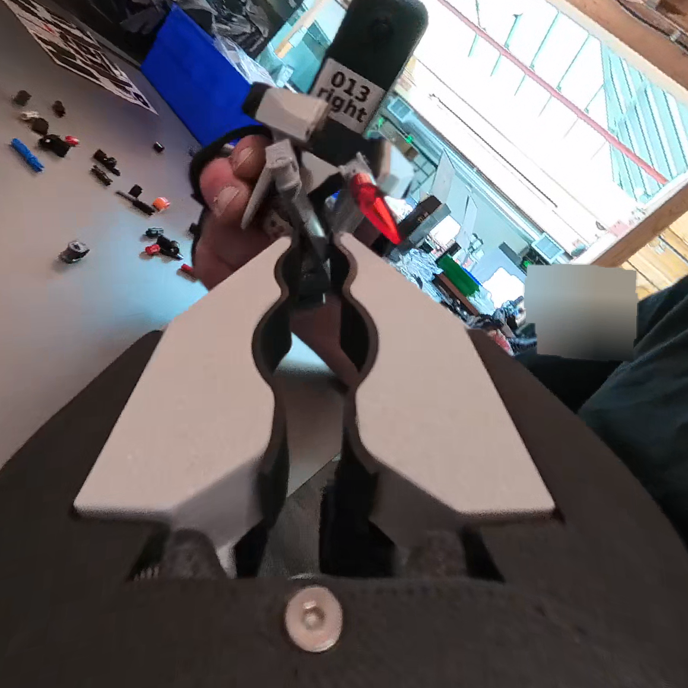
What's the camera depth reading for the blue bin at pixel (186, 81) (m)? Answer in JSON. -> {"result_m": 0.59}
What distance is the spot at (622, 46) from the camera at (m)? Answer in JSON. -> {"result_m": 3.71}
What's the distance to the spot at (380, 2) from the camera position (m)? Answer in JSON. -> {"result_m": 0.24}
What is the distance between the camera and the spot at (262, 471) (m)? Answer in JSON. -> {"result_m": 0.07}
